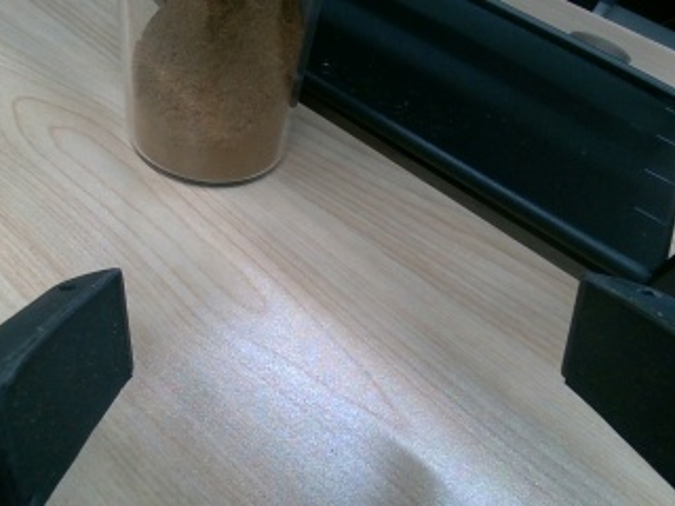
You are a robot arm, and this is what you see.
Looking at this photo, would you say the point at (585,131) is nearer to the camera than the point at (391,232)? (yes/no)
no
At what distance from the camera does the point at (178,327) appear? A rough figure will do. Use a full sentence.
From the lens, the point at (178,327) is about 4 inches away.
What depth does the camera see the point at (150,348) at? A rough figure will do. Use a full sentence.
The z-distance from the camera to the point at (150,348) is 4 inches.
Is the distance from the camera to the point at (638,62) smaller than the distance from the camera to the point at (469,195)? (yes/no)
no
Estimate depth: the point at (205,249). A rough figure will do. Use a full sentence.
From the viewpoint of this photo, the point at (205,249) is 4 inches away.
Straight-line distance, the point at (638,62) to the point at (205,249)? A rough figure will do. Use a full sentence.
The real-world distance between the point at (638,62) and the point at (205,249) is approximately 12 inches.
